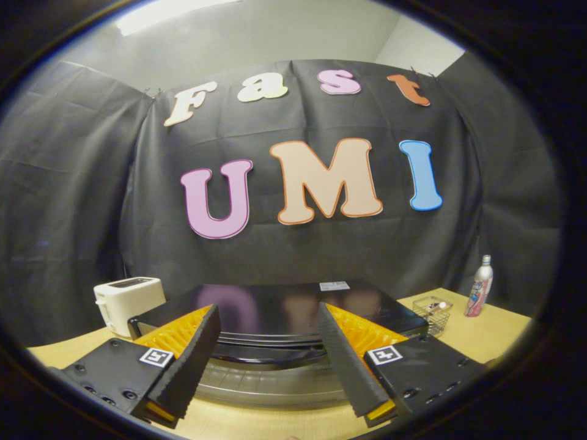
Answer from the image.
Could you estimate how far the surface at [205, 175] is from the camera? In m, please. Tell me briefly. In camera coordinates, the surface at [205, 175] has a depth of 0.676 m.
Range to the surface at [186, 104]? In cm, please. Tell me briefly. The surface at [186, 104] has a depth from the camera of 74.0 cm.
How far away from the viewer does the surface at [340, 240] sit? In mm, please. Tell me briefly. In camera coordinates, the surface at [340, 240] has a depth of 620 mm.
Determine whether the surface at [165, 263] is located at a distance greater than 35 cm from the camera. Yep
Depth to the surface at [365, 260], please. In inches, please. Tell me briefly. Looking through the camera, the surface at [365, 260] is about 24.2 in away.
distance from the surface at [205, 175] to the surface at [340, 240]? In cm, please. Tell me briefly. The Euclidean distance from the surface at [205, 175] to the surface at [340, 240] measures 54.4 cm.
